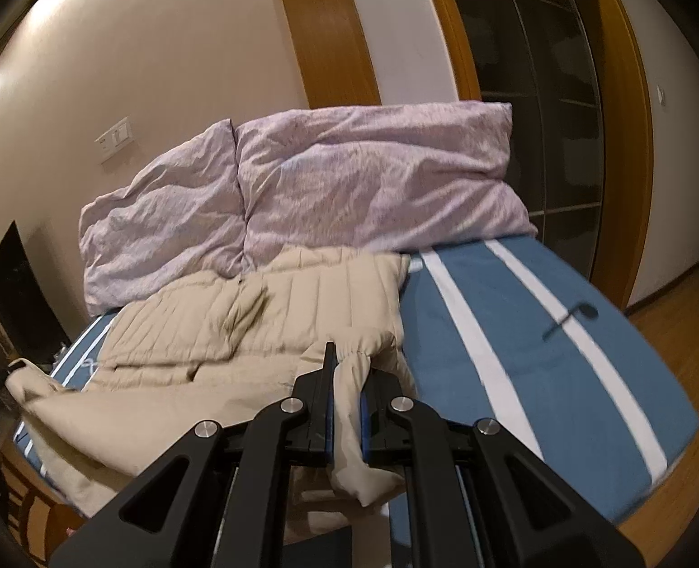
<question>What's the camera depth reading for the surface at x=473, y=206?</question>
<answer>~18.8 inches.</answer>
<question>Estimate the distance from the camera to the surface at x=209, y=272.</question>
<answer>~21.3 inches.</answer>
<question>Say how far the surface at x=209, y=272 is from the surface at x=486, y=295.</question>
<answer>~20.8 inches.</answer>
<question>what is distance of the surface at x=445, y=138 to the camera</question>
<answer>~18.2 inches.</answer>
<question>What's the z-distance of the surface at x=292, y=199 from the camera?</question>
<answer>~19.9 inches.</answer>
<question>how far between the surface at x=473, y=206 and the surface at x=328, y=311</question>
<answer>~13.5 inches.</answer>
